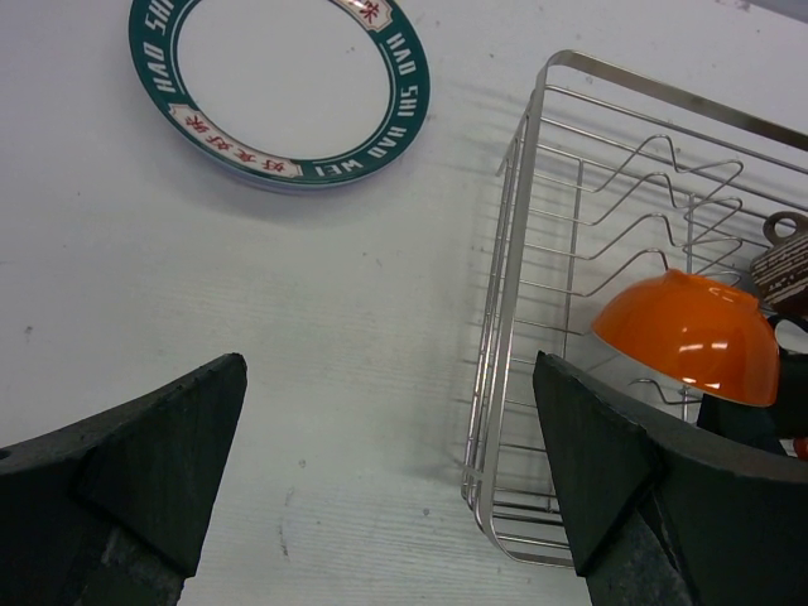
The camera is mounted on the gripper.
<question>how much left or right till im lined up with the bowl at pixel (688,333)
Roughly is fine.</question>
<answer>Right 17 cm.</answer>
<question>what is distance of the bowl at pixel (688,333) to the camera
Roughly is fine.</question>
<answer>29 cm.</answer>
